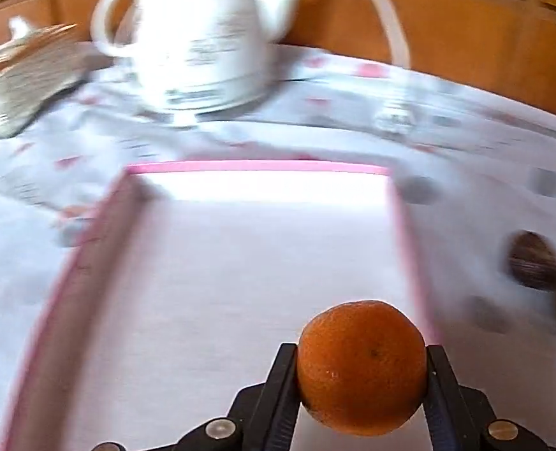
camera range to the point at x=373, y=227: 25.4 cm
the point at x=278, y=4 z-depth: 35.4 cm
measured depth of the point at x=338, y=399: 9.3 cm
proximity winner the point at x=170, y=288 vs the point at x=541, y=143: the point at x=170, y=288
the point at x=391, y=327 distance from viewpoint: 10.2 cm
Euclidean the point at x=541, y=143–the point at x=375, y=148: 22.2 cm
